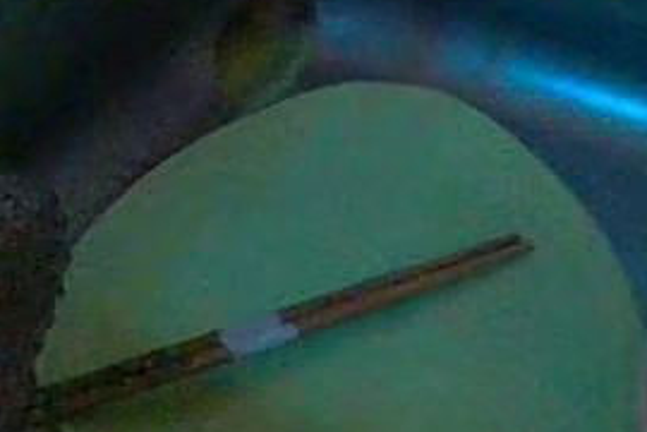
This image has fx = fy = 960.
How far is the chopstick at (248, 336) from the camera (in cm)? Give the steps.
Real size ≈ 19.7 cm
Opposite edges: (39, 408), (529, 241)
Size in the image = √((529 - 39)² + (408 - 241)²) = 518 px
Depth = focal length · real size / size in the image = 960 · 19.7 / 518 = 36.5 cm
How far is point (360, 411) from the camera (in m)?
0.34
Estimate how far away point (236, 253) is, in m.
0.39
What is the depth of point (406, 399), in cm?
34.0
